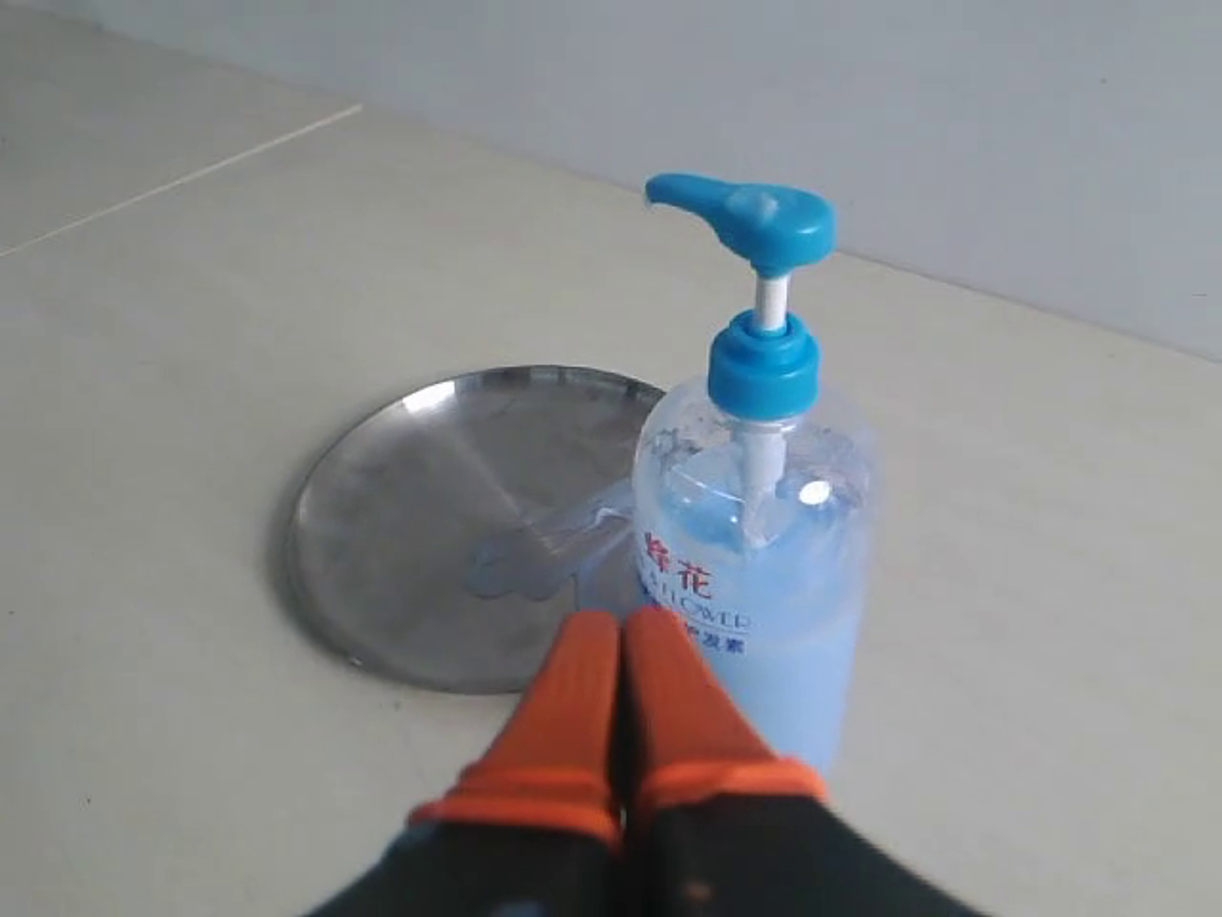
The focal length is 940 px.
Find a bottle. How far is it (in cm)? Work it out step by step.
Position in the image: (753, 469)
Opposite edges: (635, 468), (871, 479)
Size in pixels = sqrt((871 - 635)**2 + (479 - 468)**2) = 236 px
True size ~ 8.0 cm
Distance from the camera = focal length * true size / size in pixels = 940 * 8.0 / 236 = 31.9 cm
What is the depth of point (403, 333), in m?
0.705
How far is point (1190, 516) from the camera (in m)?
0.525
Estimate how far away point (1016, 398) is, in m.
0.612
